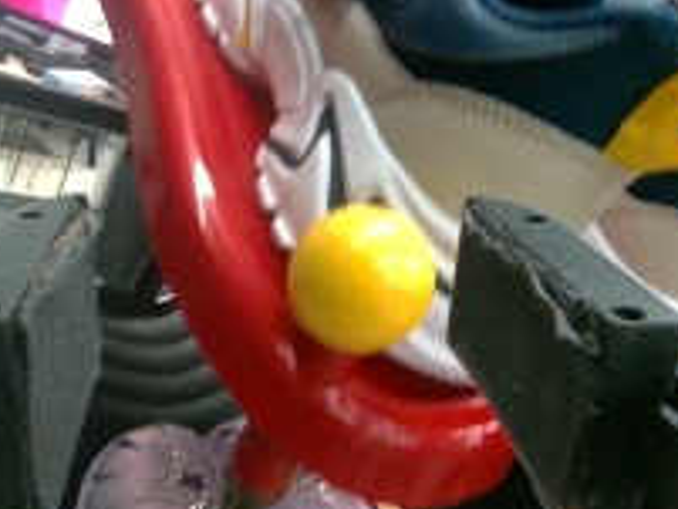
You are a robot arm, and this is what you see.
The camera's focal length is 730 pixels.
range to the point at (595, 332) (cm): 8.2
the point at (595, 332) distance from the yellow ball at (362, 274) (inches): 3.0
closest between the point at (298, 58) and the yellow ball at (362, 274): yellow ball at (362, 274)
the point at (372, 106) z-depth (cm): 19.8
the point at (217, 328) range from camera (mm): 169
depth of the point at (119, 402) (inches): 14.7
